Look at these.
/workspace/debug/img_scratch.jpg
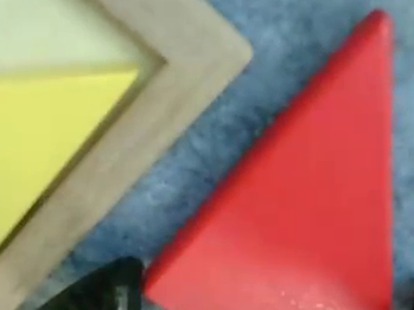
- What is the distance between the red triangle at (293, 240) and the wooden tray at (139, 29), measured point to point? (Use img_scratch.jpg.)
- About 47 millimeters.
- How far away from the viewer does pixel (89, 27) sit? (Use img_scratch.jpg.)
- About 88 millimeters.
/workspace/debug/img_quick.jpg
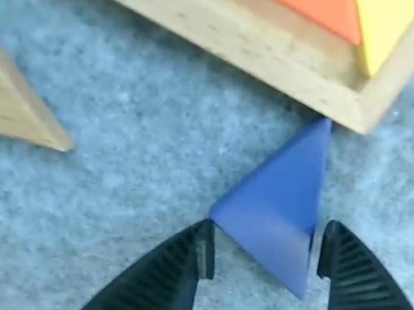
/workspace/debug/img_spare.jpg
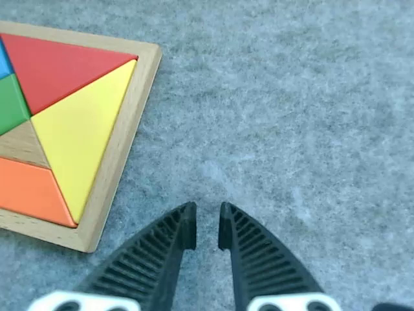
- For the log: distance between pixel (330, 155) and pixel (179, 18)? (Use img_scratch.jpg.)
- About 34 millimeters.
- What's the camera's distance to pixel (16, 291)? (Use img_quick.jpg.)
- About 145 millimeters.
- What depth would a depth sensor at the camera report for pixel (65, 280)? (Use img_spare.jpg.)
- About 147 millimeters.
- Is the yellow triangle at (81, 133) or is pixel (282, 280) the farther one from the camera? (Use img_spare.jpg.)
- The yellow triangle at (81, 133).
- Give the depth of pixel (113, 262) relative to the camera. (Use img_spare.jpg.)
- About 87 millimeters.
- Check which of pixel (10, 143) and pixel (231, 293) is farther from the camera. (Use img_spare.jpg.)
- Pixel (10, 143).
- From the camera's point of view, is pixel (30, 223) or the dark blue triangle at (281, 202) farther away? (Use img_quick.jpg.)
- Pixel (30, 223).
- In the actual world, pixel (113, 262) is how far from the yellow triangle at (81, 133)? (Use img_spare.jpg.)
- About 95 millimeters.
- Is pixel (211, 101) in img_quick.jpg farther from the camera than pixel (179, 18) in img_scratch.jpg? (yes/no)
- Yes.
